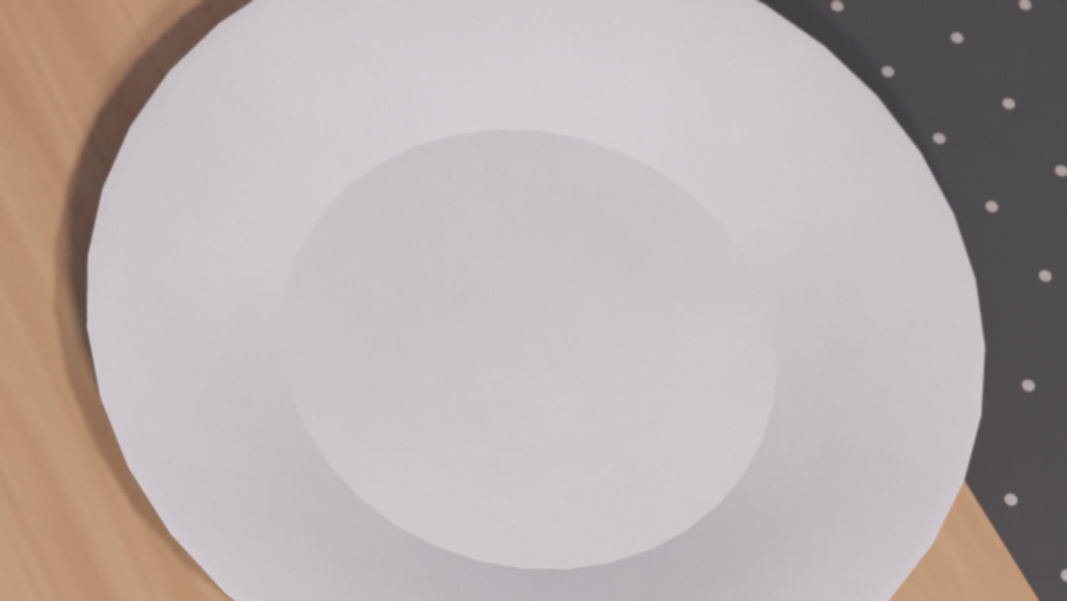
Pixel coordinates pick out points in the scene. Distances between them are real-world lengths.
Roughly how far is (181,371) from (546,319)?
0.236 ft

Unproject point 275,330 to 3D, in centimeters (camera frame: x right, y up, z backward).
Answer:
(-4.8, -0.6, -60.8)

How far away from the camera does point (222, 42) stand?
0.621 metres

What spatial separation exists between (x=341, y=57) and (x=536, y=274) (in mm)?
56

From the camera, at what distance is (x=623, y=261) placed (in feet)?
2.059

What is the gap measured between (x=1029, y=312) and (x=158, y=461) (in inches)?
6.94

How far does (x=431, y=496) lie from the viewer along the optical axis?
0.597 m

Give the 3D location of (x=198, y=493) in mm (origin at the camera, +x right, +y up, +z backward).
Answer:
(-59, -34, -577)

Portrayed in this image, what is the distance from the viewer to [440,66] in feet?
2.088

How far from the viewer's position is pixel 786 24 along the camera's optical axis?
25.29 inches

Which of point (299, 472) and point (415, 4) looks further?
point (415, 4)

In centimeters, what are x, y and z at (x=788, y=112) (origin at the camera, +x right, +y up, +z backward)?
(4.9, 3.6, -63.8)

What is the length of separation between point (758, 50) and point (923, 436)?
0.087 metres

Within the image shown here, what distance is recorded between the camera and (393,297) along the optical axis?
61.6 centimetres

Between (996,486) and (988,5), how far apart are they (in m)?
0.111

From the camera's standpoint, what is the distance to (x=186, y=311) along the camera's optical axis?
59.9 centimetres

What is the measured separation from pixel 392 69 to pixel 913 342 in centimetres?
11.3

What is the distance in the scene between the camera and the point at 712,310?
2.052ft

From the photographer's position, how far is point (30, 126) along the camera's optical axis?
2.059 ft
